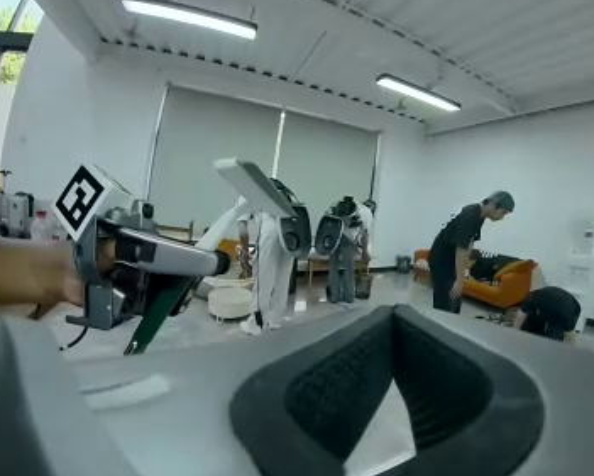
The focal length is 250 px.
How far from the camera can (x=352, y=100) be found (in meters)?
3.765

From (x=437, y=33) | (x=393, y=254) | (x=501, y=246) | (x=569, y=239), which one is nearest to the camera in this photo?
(x=437, y=33)

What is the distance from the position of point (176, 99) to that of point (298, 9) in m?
2.582

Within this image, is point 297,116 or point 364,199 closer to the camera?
point 297,116

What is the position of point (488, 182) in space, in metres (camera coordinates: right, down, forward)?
(2.746, -0.735, 2.960)

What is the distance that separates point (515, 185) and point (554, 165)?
0.619 metres

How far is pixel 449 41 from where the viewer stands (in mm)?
1625

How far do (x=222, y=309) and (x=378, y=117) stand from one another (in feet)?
12.005

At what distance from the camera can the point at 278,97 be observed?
357.8cm

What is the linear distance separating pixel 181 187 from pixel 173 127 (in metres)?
0.853

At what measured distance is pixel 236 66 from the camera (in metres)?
3.235

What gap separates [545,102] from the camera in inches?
70.92

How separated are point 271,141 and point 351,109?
139.8 cm

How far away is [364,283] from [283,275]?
4.395 ft

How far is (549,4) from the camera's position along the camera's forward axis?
713mm

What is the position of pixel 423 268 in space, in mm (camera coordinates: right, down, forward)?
(1872, 532, 3611)

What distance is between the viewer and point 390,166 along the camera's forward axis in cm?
418.0

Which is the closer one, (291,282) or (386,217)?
(291,282)

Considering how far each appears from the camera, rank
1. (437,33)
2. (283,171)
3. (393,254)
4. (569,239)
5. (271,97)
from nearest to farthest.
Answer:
(437,33), (569,239), (271,97), (283,171), (393,254)

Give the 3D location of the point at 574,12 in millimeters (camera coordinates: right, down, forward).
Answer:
(1890, -1612, 635)

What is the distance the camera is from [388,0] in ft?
4.532

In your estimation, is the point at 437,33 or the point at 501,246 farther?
the point at 501,246

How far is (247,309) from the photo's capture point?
271.1 centimetres
